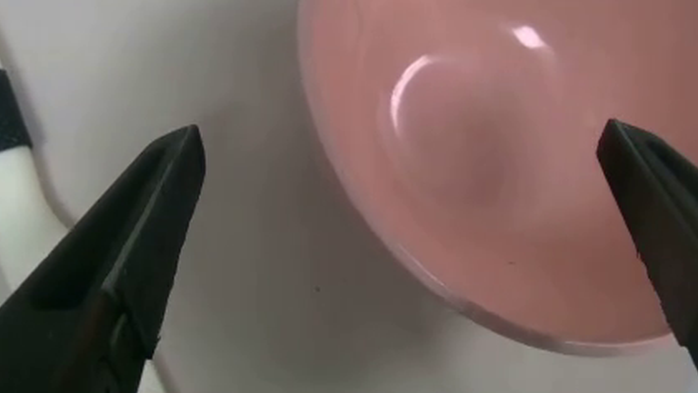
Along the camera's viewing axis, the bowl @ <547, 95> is 202 mm out.
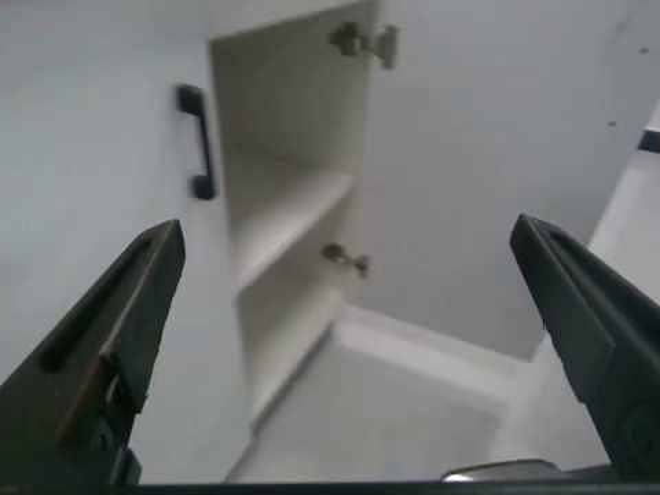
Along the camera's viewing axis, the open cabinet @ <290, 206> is 769 mm out.
